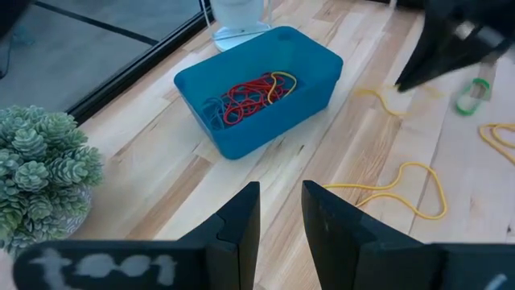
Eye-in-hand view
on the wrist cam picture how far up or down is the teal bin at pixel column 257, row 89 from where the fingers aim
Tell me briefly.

A correction of 0.5 cm up.

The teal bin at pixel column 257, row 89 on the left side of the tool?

yes

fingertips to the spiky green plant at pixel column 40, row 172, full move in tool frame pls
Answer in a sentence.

It's 17.8 cm to the left, 3.0 cm down and 8.2 cm forward.

